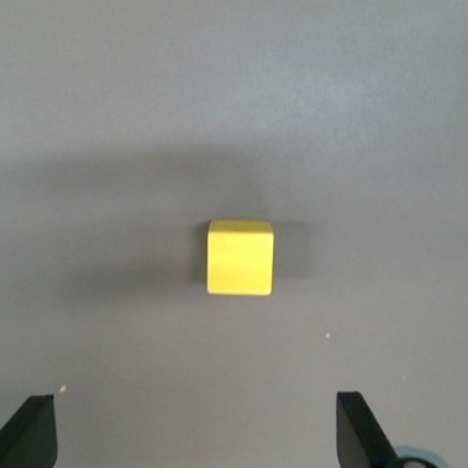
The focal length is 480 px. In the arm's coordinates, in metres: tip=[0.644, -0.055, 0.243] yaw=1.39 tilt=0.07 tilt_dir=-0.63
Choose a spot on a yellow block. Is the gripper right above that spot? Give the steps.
Yellow block: pixel (240, 243)
Going straight down, the gripper lands at: (219, 257)
Offset right in the picture ~ 0.015 m
Offset up in the picture ~ 0.011 m
Picture right, in the arm's axes = (cos(yaw), sin(yaw)) = (cos(1.39), sin(1.39)) = (0.180, 0.984)
Picture up, in the arm's axes = (-sin(yaw), cos(yaw)) = (-0.984, 0.180)
Move = offset right * picture right + offset up * picture up = 0.015 * (0.180, 0.984) + 0.011 * (-0.984, 0.180) = (-0.008, 0.017) m
Target = tip + move = (0.644, -0.055) + (-0.008, 0.017) = (0.636, -0.038) m
Distance to move = sqrt((-0.008)**2 + 0.017**2) = 0.019 m
Lined up (within 0.02 m)? 0.019 < 0.02, so yes
